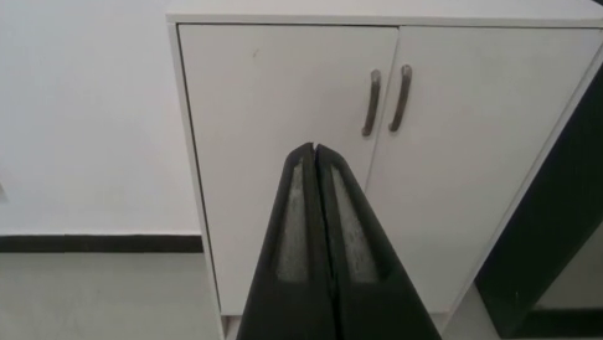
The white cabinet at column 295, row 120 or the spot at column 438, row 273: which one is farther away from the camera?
the spot at column 438, row 273
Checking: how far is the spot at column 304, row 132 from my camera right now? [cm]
47.6 centimetres
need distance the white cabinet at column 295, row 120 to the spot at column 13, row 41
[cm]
51.2 centimetres
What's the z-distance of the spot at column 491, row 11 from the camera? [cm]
42.3 centimetres
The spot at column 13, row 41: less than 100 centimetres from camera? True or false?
true
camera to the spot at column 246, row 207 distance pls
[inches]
21.7 inches
